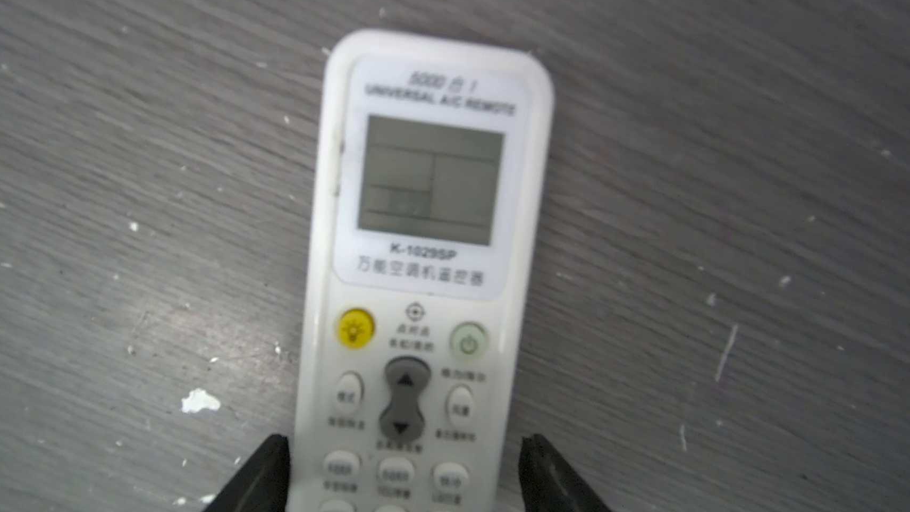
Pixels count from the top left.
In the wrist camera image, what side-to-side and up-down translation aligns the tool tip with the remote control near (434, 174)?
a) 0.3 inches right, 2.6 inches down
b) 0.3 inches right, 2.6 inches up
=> b
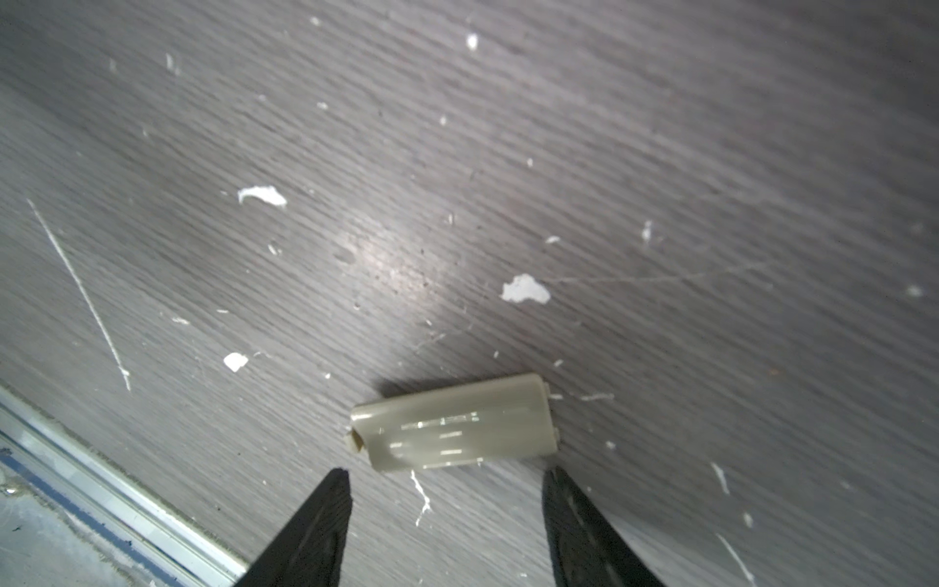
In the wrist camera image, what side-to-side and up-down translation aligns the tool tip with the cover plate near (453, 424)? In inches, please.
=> 0.1 inches right, 0.6 inches up
